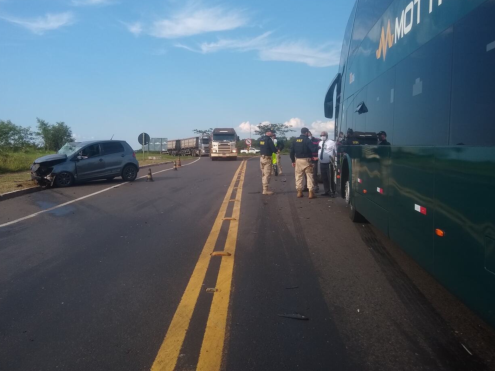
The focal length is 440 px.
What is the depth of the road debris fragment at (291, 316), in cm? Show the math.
Opposite edges: (278, 314), (308, 318)
Actual size ≈ 29.2 cm
Size in the image = sqrt((308 - 278)^2 + (318 - 314)^2) = 30 px
Distance = focal length * actual size / size in the image = 440 * 29.2 / 30 = 428.3 cm
